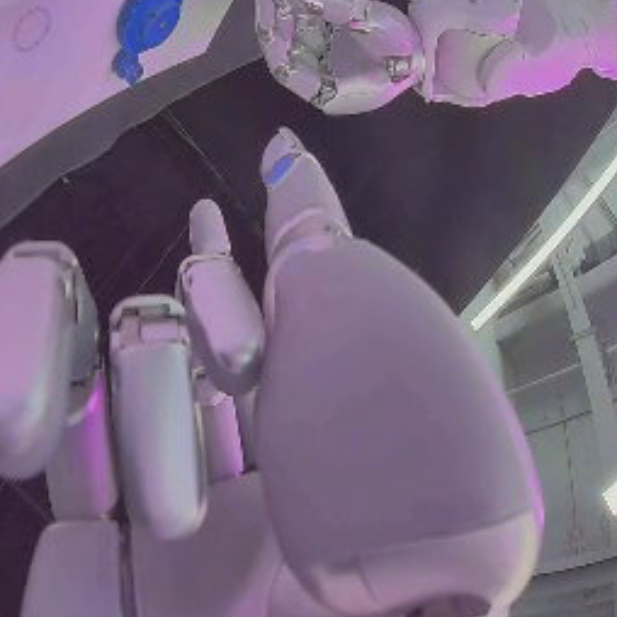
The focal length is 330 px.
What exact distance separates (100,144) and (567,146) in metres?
1.22

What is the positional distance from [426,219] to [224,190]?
0.64 m

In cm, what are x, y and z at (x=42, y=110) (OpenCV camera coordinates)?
(-19.2, -11.0, 17.2)

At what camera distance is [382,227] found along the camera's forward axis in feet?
3.31

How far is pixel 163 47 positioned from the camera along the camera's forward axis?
26.4 cm

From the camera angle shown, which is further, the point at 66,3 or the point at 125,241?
the point at 125,241

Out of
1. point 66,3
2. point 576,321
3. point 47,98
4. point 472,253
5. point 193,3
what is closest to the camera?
point 66,3

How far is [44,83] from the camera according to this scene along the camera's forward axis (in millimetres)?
156

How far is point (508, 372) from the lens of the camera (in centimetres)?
273.7

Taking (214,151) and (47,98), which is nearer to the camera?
(47,98)

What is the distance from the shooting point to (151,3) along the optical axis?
0.18m

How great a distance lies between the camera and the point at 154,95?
33.8 cm

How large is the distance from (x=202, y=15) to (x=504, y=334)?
316.4 cm

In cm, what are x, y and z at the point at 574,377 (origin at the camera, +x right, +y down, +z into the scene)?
(211.8, 48.6, 212.6)

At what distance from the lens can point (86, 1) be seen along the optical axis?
0.14 m

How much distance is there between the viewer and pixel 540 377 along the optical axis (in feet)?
7.96

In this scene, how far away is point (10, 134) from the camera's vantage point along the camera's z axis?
0.16 meters

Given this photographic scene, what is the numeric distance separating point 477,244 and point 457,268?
96mm

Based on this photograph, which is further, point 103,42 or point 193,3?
point 193,3

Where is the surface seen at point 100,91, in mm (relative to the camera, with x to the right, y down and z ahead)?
(-180, -147, 224)

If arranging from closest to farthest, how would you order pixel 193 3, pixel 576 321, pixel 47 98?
pixel 47 98 < pixel 193 3 < pixel 576 321

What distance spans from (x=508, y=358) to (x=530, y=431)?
2.168ft

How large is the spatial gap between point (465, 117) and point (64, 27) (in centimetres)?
96.1
